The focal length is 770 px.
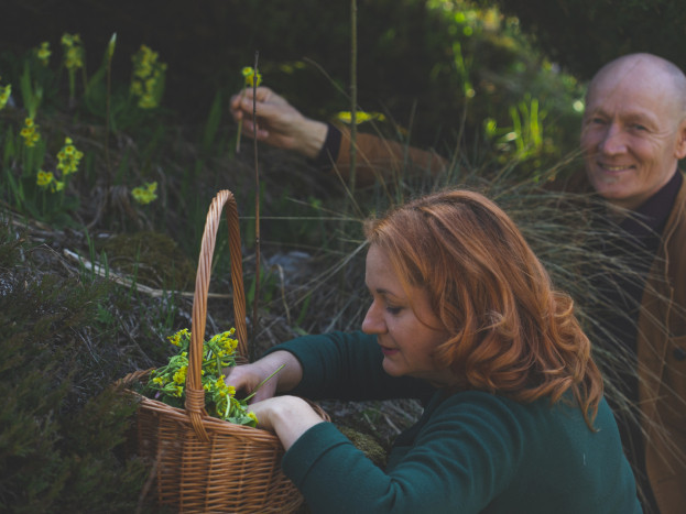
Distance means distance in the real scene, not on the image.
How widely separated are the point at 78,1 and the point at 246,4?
924 millimetres

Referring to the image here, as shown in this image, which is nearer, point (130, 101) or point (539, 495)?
point (539, 495)

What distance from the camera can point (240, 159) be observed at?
3816mm

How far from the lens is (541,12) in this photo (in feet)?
11.7

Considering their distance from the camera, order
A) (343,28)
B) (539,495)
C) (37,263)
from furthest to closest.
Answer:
(343,28) → (37,263) → (539,495)

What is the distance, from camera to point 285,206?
3.54m

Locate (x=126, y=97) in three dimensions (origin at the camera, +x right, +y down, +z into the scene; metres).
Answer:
(-0.99, -0.73, 3.49)

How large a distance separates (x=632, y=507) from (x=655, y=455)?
92 centimetres

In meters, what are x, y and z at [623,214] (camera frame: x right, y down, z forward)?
(1.14, -0.17, 3.13)

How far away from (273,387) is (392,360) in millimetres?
344

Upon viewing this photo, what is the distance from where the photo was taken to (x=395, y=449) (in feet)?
6.34

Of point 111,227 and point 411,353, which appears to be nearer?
point 411,353

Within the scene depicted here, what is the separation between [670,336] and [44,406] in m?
2.18

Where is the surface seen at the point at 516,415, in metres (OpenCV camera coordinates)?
(0.37, 0.33, 1.63)

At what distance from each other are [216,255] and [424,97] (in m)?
2.24

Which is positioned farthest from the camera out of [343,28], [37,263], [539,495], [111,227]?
[343,28]

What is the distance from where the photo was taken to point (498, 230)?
179 cm

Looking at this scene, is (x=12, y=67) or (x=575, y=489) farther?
(x=12, y=67)

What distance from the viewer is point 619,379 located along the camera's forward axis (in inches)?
111

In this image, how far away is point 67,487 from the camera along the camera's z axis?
5.05ft

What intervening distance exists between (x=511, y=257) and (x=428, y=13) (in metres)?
3.74

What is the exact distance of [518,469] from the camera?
63.7 inches

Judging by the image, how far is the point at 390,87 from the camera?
15.1 feet
